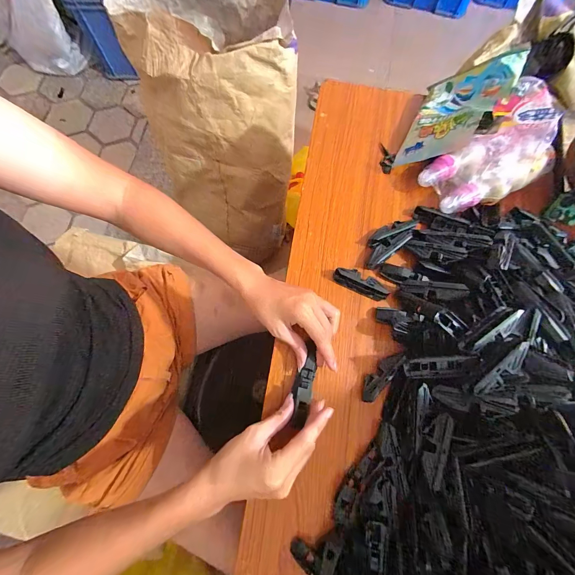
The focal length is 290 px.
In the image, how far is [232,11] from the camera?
0.65 metres

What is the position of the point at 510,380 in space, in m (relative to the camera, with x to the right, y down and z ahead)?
(0.219, 0.092, 0.282)

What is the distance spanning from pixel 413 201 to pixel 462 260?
11.6cm

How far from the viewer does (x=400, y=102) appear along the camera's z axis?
0.45 m

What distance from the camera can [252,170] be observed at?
679mm

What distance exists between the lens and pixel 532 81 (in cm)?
36.1

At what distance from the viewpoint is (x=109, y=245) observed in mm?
705

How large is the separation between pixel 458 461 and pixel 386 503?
0.277 ft

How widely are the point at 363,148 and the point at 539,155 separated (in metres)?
0.23

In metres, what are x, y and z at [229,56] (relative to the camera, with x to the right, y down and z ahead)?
(-0.106, -0.425, 0.528)

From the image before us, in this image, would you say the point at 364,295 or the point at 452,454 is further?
the point at 364,295

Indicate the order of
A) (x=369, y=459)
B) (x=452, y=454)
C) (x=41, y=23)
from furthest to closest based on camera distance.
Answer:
(x=41, y=23)
(x=369, y=459)
(x=452, y=454)

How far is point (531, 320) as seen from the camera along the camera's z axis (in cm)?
30.1

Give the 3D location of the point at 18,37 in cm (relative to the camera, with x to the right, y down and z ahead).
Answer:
(-115.8, -107.4, 123.3)

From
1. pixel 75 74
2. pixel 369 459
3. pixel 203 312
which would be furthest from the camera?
pixel 75 74

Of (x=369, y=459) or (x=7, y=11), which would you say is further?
(x=7, y=11)

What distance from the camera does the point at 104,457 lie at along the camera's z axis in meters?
0.41

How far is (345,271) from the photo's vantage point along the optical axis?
1.186ft

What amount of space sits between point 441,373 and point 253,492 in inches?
8.61

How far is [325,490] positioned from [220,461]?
12.5cm

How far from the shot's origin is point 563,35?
0.55 m

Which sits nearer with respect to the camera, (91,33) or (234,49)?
(234,49)

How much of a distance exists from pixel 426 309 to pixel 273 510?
0.941ft
